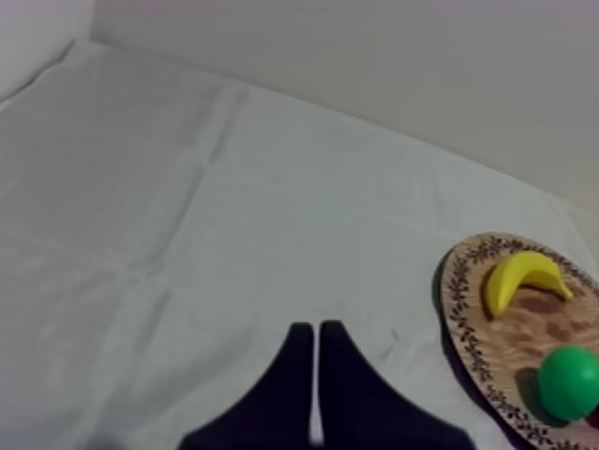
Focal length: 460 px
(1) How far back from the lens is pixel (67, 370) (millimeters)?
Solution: About 272 millimeters.
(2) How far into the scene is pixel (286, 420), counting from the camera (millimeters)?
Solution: About 75 millimeters.
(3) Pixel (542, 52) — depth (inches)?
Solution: About 23.5 inches.
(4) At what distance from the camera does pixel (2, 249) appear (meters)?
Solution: About 0.319 meters.
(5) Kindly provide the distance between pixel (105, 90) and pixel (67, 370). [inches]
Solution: About 15.4 inches.
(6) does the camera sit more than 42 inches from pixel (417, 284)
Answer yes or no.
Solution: No.
